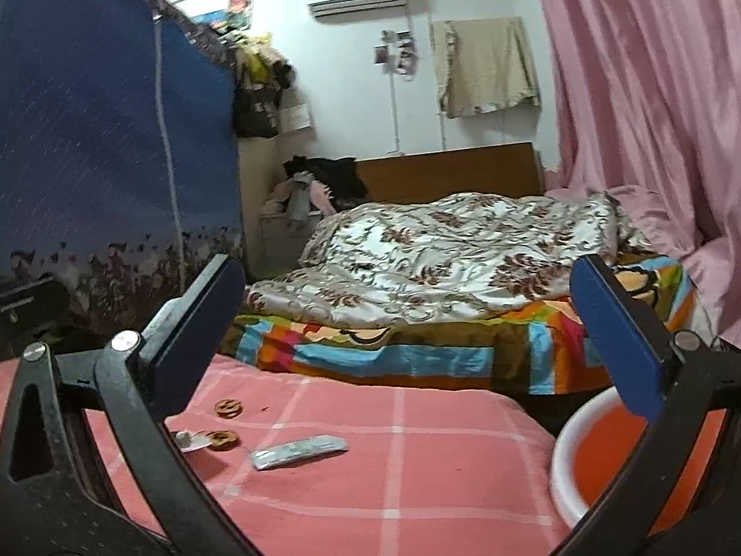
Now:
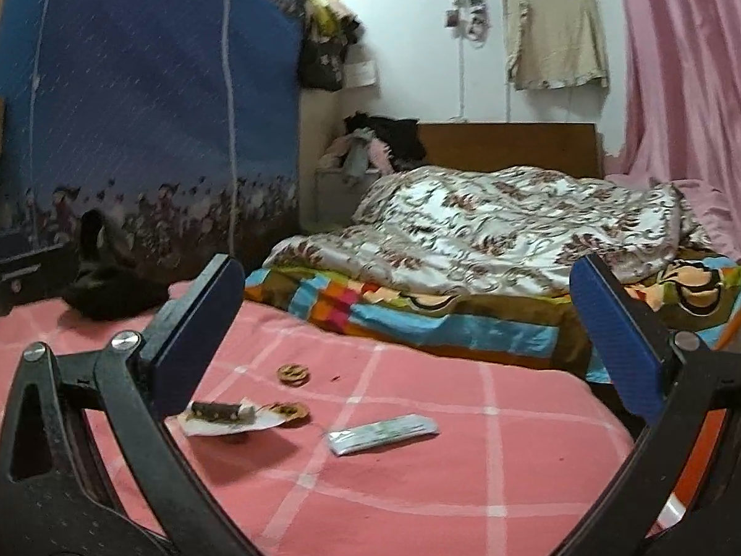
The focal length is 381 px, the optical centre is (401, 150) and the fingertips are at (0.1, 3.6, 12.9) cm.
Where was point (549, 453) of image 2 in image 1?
[447, 464]
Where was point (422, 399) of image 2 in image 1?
[337, 422]
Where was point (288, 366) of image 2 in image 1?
[223, 401]
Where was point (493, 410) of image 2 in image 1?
[399, 429]
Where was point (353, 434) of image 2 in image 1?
[271, 452]
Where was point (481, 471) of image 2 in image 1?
[381, 481]
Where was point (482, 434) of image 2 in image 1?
[387, 449]
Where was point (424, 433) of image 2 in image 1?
[333, 450]
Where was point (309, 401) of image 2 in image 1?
[239, 428]
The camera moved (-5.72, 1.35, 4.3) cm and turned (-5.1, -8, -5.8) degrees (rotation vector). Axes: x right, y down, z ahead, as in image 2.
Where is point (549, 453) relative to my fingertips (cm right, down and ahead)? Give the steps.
In image 1: (447, 464)
Lens distortion: too large to triangulate
Estimated depth ~ 17.9 cm
Right of the camera ~ 10.0 cm
Down from the camera ~ 20.3 cm
From the fingertips = (right, down, depth) - fingertips = (10.0, 20.3, 17.9) - (0.1, 3.6, 12.9) = (9.9, 16.7, 5.0) cm
Would closing now pinch that exact spot? no
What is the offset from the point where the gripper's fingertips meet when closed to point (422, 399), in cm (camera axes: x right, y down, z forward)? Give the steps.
In image 1: (337, 422)
Lens distortion: too large to triangulate
Estimated depth ~ 25.6 cm
Right of the camera ~ 1.7 cm
Down from the camera ~ 19.8 cm
From the fingertips = (right, down, depth) - fingertips = (1.7, 19.8, 25.6) - (0.1, 3.6, 12.9) = (1.6, 16.2, 12.7) cm
Would closing now pinch that exact spot? no
